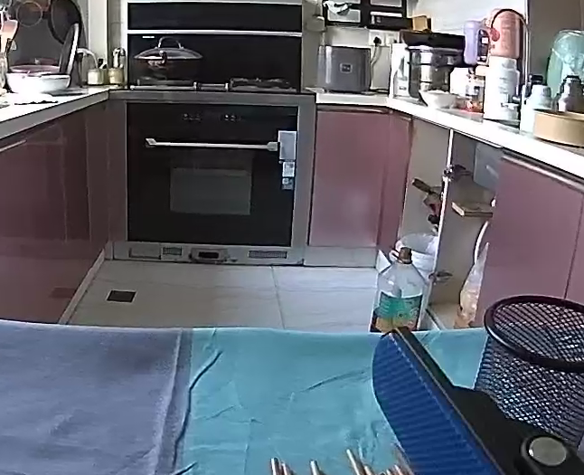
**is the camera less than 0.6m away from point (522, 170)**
No.

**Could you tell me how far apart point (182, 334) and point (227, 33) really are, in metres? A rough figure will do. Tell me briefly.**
Going straight from point (182, 334) to point (227, 33) covers 2.5m.

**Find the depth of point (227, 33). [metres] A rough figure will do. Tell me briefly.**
Measured from the camera, point (227, 33) is 2.7m away.

